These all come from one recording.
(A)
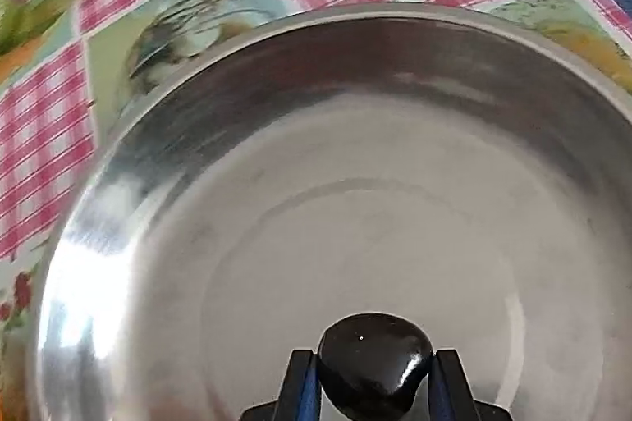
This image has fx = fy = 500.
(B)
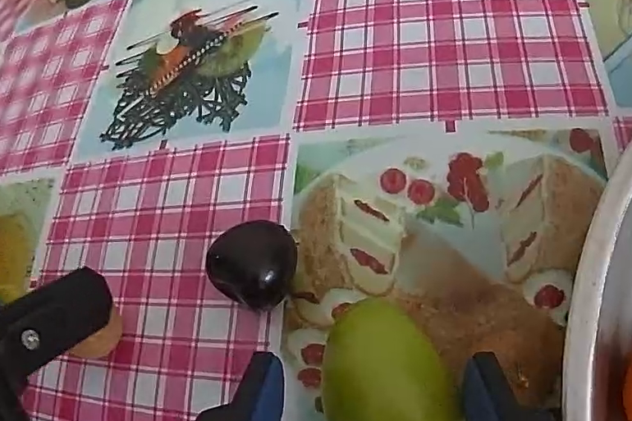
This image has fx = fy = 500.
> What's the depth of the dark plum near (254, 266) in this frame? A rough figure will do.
6 inches
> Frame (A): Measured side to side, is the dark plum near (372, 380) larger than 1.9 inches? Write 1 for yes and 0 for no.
0
